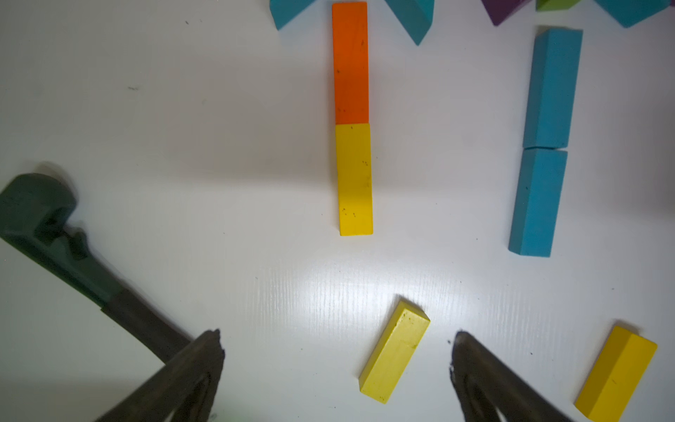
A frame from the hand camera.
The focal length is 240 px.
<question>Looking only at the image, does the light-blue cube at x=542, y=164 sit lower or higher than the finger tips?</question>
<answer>Higher</answer>
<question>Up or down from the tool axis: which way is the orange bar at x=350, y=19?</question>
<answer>Up</answer>
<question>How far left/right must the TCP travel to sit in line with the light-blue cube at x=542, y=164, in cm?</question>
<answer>Right 18.0 centimetres</answer>
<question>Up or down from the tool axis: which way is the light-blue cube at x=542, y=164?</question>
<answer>Up</answer>
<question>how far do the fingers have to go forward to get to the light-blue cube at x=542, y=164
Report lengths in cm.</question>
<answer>13.8 centimetres</answer>
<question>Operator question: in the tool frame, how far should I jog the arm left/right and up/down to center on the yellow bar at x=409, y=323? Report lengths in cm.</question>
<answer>Right 6.6 centimetres and down 9.7 centimetres</answer>
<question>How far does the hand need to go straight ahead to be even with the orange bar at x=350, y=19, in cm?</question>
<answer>17.3 centimetres</answer>
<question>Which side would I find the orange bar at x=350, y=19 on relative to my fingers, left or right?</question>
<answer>Right</answer>
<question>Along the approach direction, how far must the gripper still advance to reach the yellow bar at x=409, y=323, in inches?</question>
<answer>3.5 inches</answer>
